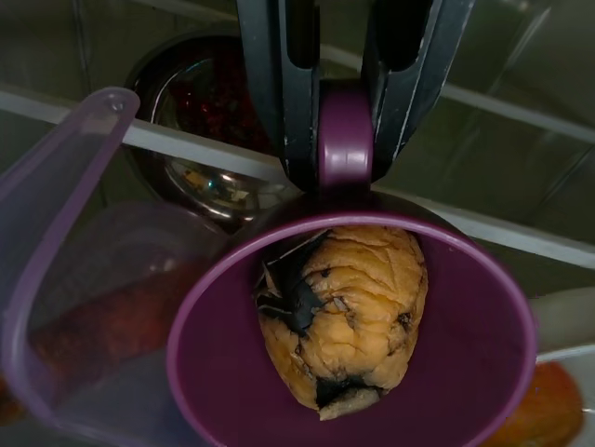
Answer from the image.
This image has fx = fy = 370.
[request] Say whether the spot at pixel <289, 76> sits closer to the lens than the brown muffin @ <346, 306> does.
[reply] Yes
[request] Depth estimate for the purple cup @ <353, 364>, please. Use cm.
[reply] The depth is 10.5 cm.
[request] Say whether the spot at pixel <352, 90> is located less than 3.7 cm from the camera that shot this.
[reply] No
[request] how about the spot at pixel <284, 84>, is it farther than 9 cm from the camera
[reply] No
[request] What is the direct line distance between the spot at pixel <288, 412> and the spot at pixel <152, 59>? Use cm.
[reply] It comes to 24.1 cm.
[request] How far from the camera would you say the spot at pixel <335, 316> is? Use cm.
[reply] Depth: 10.2 cm.
